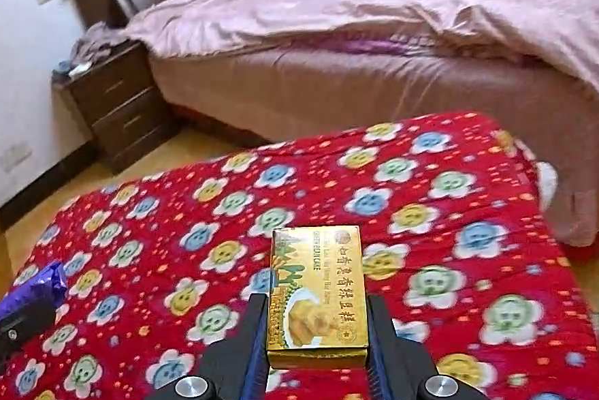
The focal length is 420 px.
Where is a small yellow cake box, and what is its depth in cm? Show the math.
Location: (318, 298)
Edges: (271, 294), (364, 290)
Apparent size = √((364 − 271)² + (294 − 290)²) = 93 px
Physical size ≈ 2.5 cm
Distance = focal length × physical size / apparent size = 420 × 2.5 / 93 = 11.3 cm
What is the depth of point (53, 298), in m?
0.201
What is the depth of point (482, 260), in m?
0.275
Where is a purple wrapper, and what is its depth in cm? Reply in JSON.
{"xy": [35, 290], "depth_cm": 19.4}
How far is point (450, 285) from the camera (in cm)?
26.9
